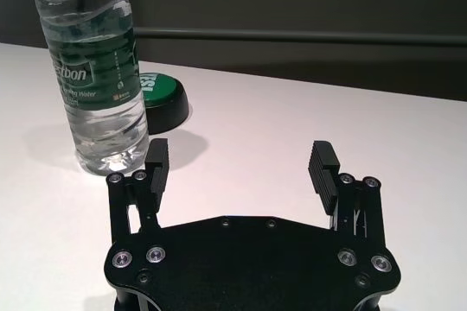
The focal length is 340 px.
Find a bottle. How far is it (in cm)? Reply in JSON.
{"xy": [92, 52], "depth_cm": 22.6}
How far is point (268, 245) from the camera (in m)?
0.103
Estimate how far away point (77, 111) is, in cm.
24.9
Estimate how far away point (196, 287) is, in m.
0.092
